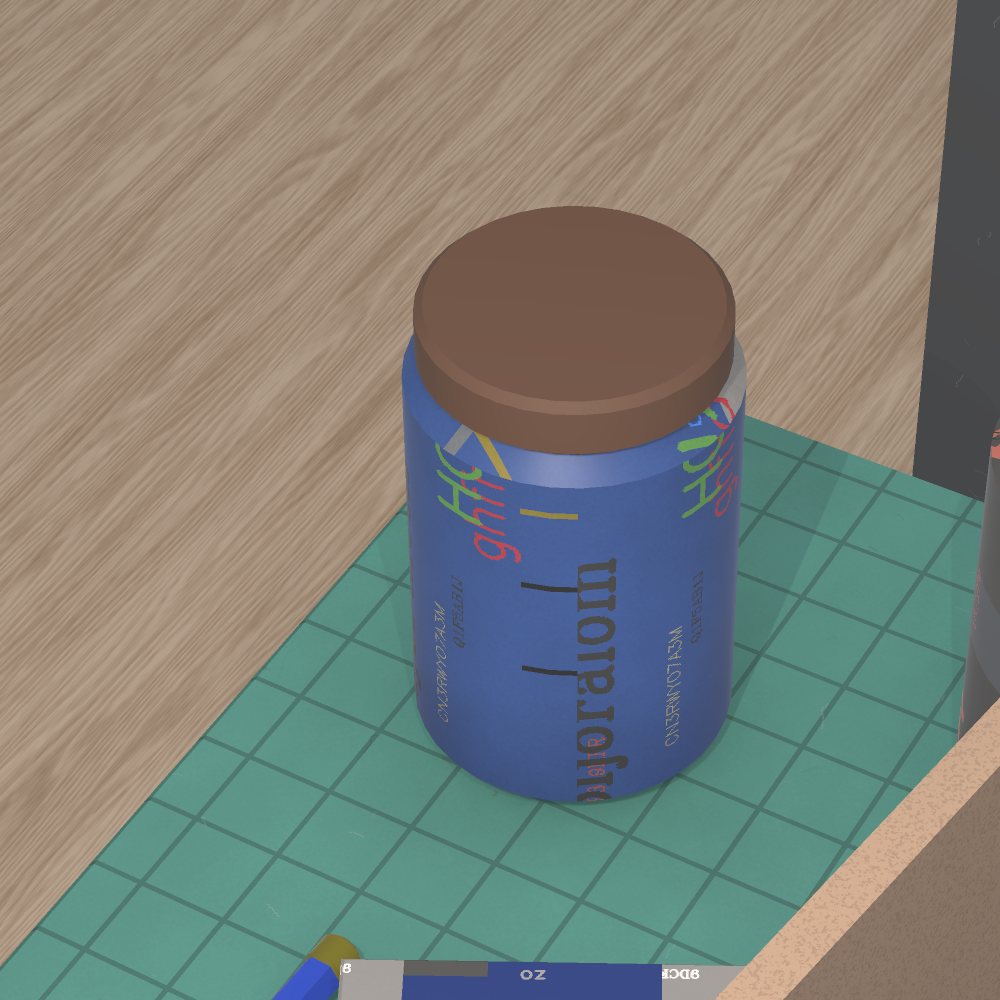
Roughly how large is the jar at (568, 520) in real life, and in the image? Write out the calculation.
Real span ≈ 13.8 cm
Endpoints: (559, 800), (579, 206)
Span in the image = √((579 - 559)² + (800 - 206)²) = 594 px
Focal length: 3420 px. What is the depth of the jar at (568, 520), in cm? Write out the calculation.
Depth = focal length × real span / span in the image = 3420 × 13.8 / 594 = 79.5 cm
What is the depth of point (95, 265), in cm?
231.8
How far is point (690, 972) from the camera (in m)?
0.720
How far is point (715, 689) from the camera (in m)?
0.791
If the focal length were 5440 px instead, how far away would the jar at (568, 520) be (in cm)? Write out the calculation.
Depth = focal length × real span / span in the image = 5440 × 13.8 / 594 = 126.4 cm
